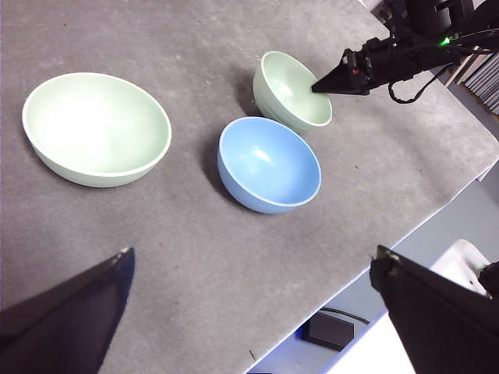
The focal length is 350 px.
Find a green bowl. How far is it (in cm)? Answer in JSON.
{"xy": [98, 128], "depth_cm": 40.8}
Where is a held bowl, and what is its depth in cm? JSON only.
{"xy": [288, 90], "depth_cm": 60.0}
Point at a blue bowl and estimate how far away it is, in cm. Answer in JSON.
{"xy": [269, 163], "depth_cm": 49.0}
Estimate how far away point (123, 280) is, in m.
0.113
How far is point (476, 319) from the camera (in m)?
0.081
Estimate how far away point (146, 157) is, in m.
0.392
